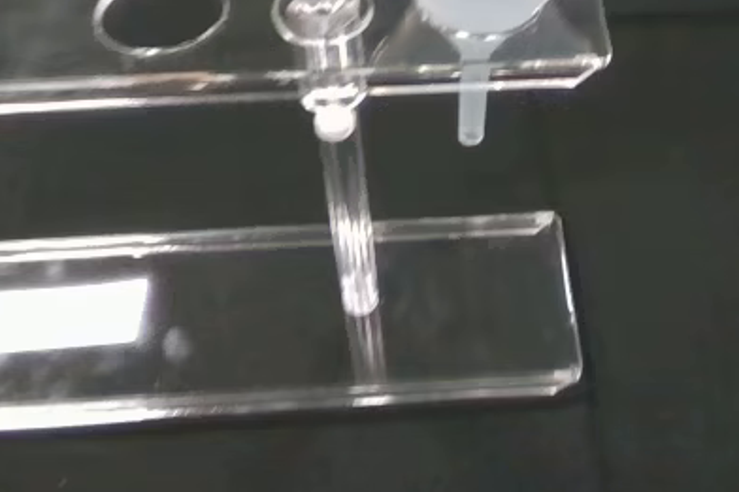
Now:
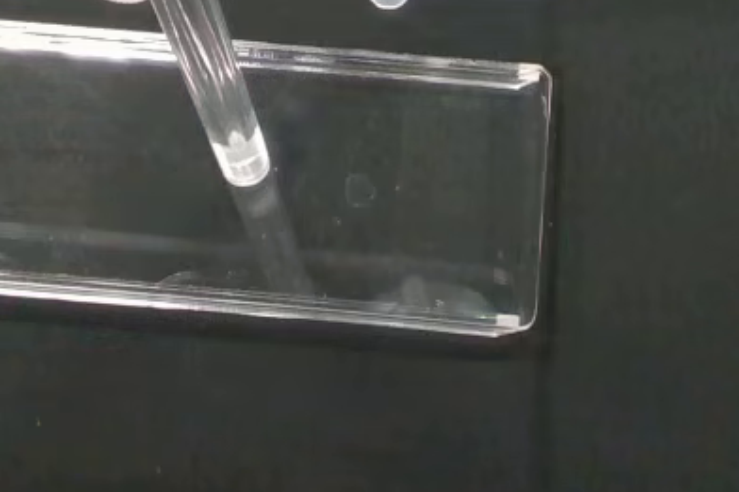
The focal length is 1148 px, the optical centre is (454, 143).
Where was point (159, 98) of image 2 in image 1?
[288, 270]
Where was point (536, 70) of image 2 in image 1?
[549, 216]
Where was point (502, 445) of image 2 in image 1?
[574, 460]
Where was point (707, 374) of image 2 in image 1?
[706, 395]
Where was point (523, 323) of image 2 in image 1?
[573, 376]
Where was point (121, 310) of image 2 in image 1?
[287, 409]
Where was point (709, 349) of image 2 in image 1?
[704, 379]
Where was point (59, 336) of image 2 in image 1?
[246, 432]
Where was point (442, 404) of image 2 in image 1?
[526, 439]
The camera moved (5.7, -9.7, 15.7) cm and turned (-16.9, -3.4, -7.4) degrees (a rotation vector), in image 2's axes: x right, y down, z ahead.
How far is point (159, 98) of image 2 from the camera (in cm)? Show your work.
In image 1: (288, 270)
Lens distortion: small
Without the rotation = (288, 270) rotated by (16.9, 3.4, 7.4) degrees = (363, -89)
Parallax in x = 363 - 159 = 204 px
Pixels from centre = 363 - 454 = -91 px
Depth = (focal length × move right - pixels from centre × move ahead) / parallax = (1148 × 5.7 - (-91) × 15.7) / 204 = (6543.6 - (-1428.7)) / 204 = 7972.3 / 204 = 39.1 cm
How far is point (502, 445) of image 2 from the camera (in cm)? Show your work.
In image 1: (574, 460)
Lens distortion: small
Without the rotation = (574, 460) rotated by (16.9, 3.4, 7.4) degrees = (619, 132)
Parallax in y = 132 - 445 = -313 px
Pixels from centre = 132 - 143 = -11 px
Depth = (focal length × move down - pixels from centre × move ahead) / parallax = (1148 × (-9.7) - (-11) × 15.7) / (-313) = (-11135.6 - (-172.7)) / (-313) = -10962.9 / (-313) = 35.0 cm
